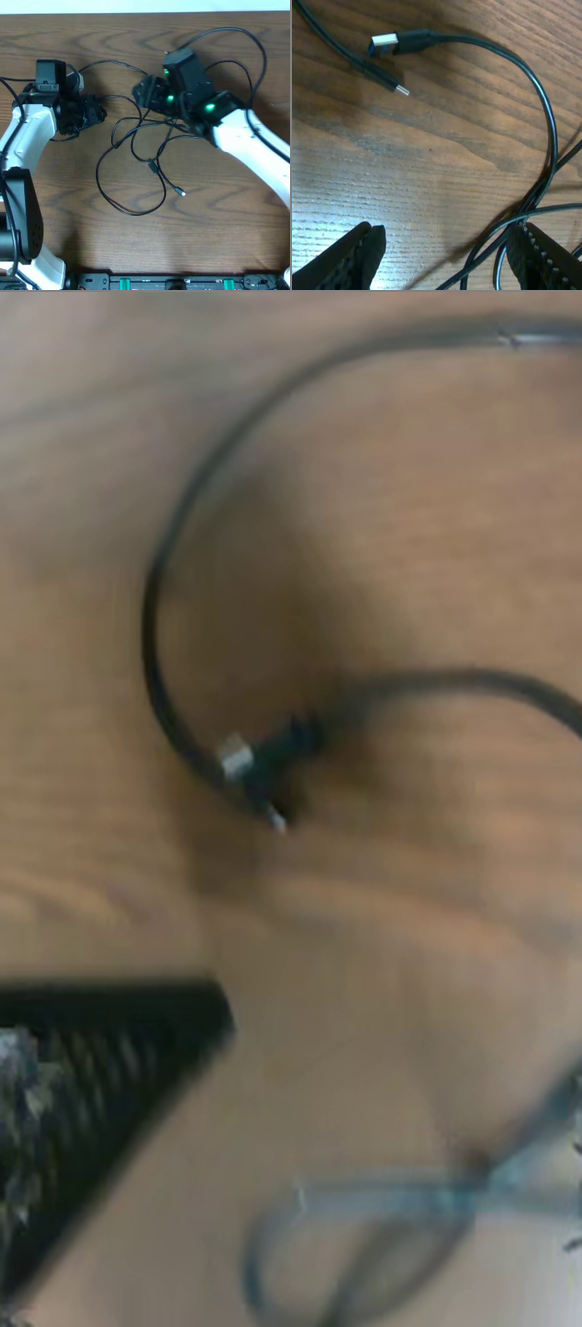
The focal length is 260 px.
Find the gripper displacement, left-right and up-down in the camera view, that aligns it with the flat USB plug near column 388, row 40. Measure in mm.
Left 27 mm, then up 62 mm
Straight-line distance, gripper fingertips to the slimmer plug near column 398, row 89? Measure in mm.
84 mm
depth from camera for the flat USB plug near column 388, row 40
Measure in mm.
126 mm
